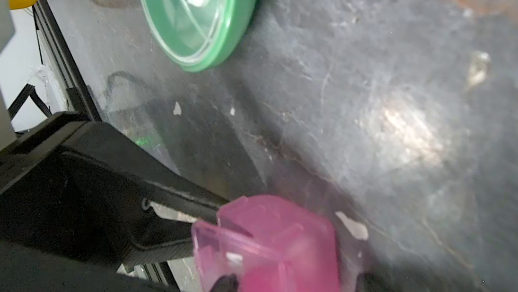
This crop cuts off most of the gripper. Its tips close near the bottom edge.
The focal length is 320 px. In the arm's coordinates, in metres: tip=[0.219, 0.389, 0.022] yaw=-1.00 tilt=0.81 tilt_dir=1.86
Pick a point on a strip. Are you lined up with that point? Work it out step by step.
Strip: at (283, 269)
Spot straight below the gripper: (298, 289)
Error right in the image: about 0.002 m
Error up in the image: about 0.013 m
Image right, in the arm's axes = (cos(yaw), sin(yaw)) = (cos(-1.00), sin(-1.00)) = (0.540, -0.841)
Image up, in the arm's axes = (-sin(yaw), cos(yaw)) = (0.841, 0.540)
Move = error right * image right + error up * image up = 0.002 * (0.540, -0.841) + 0.013 * (0.841, 0.540) = (0.012, 0.005) m
Target = tip + move = (0.219, 0.389) + (0.012, 0.005) = (0.231, 0.394) m
Length of the move = sqrt(0.012^2 + 0.005^2) = 0.013 m
Lined up (within 0.02 m)? 0.013 < 0.02, so yes
